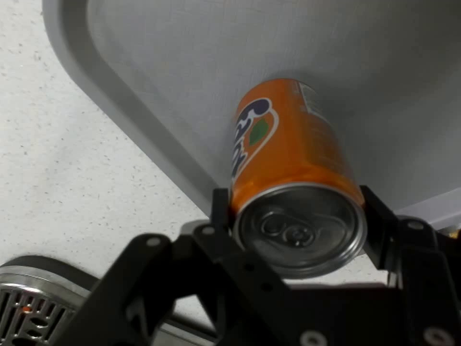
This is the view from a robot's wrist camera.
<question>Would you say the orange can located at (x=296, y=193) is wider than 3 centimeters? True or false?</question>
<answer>true</answer>
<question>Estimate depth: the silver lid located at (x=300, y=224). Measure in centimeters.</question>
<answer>about 14.8 centimeters</answer>
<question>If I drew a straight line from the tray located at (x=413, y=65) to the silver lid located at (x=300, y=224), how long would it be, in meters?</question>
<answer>about 0.141 meters</answer>
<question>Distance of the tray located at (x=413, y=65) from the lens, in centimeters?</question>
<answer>about 21.8 centimeters</answer>
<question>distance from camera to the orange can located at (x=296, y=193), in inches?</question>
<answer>about 5.5 inches</answer>
